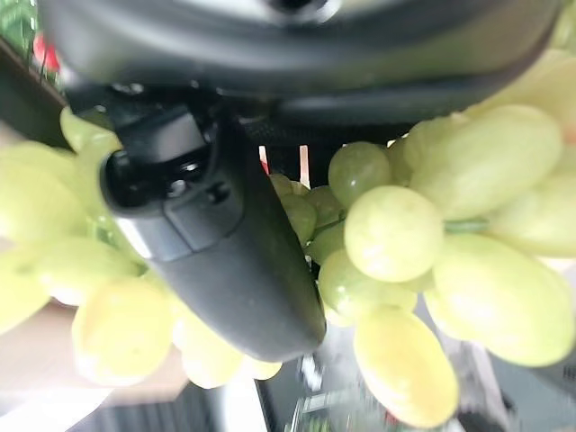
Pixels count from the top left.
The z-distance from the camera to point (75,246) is ninety millimetres.
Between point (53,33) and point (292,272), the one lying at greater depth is point (292,272).
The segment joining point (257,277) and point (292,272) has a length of twelve millimetres.
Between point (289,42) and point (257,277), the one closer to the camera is point (289,42).
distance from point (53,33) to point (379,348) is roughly one hundred three millimetres
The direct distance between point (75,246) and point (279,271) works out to seventy millimetres.
